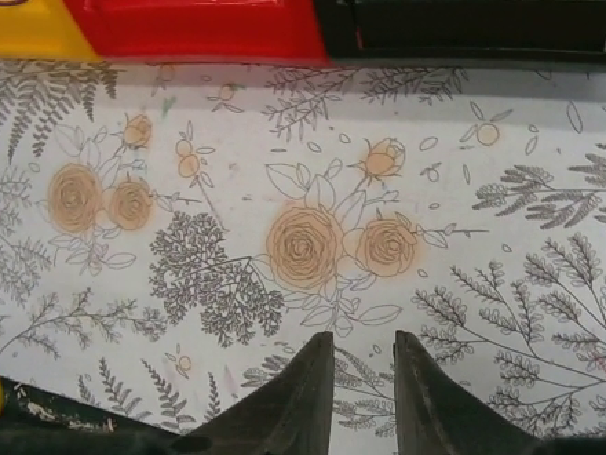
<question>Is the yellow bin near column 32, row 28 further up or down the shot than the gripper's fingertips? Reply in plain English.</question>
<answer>In the shot, the yellow bin near column 32, row 28 appears further up.</answer>
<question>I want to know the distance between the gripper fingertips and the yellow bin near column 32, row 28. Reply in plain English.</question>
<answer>Roughly 9 in.</answer>
